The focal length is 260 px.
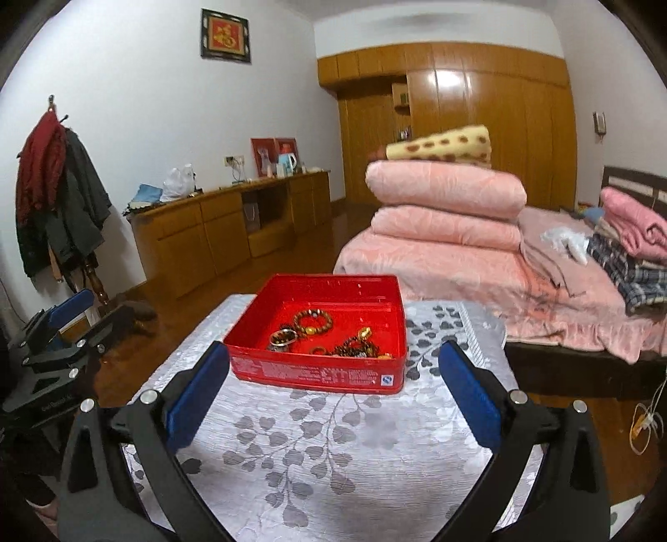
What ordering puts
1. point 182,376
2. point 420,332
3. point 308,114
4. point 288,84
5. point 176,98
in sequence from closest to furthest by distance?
point 182,376
point 420,332
point 176,98
point 288,84
point 308,114

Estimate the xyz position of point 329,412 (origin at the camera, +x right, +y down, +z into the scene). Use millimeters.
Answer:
(-6, 173, 285)

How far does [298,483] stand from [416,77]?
11.986 ft

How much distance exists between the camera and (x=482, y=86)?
6.830ft

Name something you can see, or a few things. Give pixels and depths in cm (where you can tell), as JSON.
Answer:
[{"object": "brown bead chain", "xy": [354, 348]}, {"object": "red box", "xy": [321, 371], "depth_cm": 29.9}]

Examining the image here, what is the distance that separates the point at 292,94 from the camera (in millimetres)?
2623

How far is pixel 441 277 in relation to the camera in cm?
75.4

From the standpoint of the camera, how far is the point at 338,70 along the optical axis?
9.194 ft

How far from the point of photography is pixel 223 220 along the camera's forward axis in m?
1.700

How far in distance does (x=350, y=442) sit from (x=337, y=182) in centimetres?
395.6

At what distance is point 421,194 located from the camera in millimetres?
885

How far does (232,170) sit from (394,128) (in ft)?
7.975

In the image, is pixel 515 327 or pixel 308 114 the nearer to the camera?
pixel 515 327

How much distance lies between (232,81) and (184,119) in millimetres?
698

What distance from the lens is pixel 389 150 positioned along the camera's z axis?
953 mm

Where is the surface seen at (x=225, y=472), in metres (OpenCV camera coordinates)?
(-0.121, 0.220, 0.199)

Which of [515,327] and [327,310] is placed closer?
[327,310]

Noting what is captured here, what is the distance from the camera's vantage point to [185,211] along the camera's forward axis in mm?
1411
